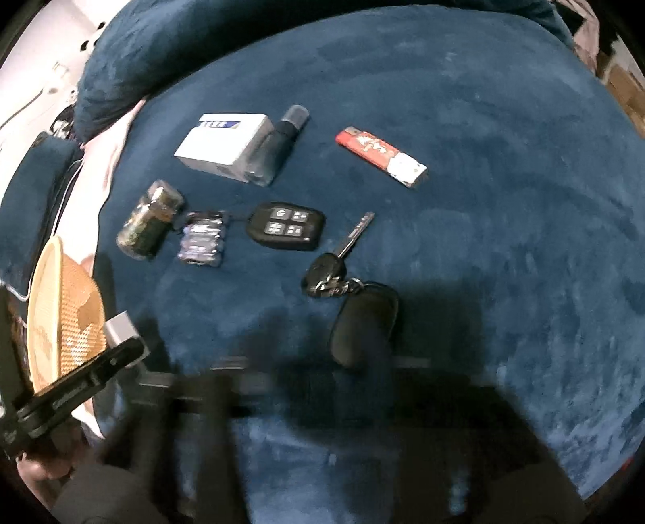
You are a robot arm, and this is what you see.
- i need the depth for pixel (400, 285)
I need it in mm. Tell me briefly.
- 153 millimeters or so.
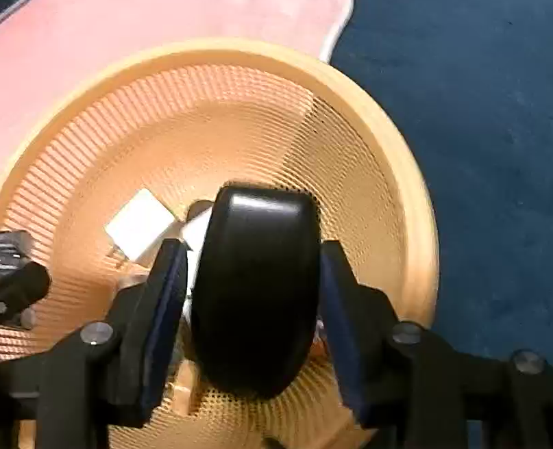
- i need the depth for pixel (102, 305)
I need it in mm. Tell me briefly.
- 302 millimeters or so.
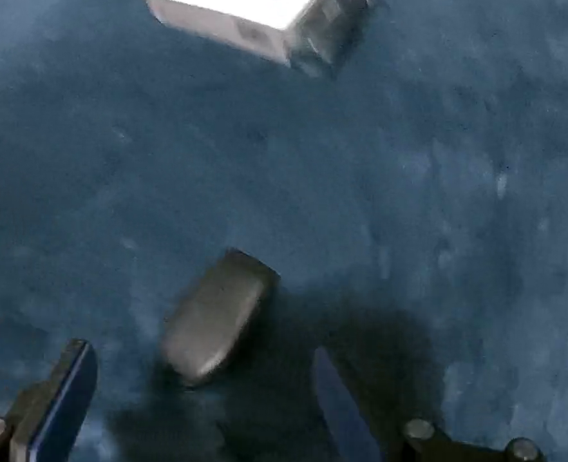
- i need the depth for pixel (0, 178)
I need it in mm. Tell me briefly.
- 218 millimeters or so.
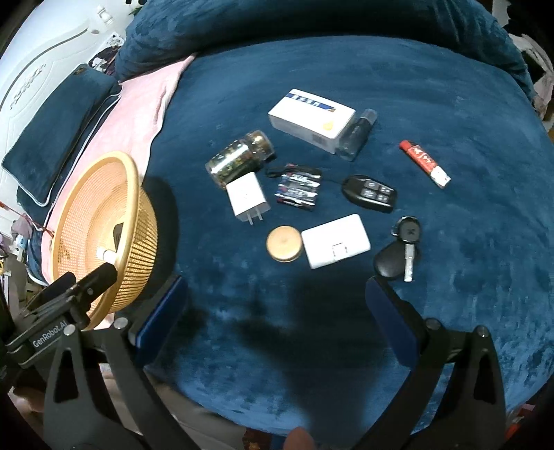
- i need the depth for pixel (299, 60)
I need it in mm. Tell me briefly.
- 368 millimeters or so.
